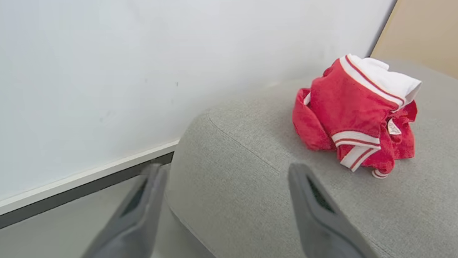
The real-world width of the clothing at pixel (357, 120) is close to 0.17 m.
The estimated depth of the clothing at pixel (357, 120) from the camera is 0.40 m.
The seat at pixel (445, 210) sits 0.42 m from the camera.
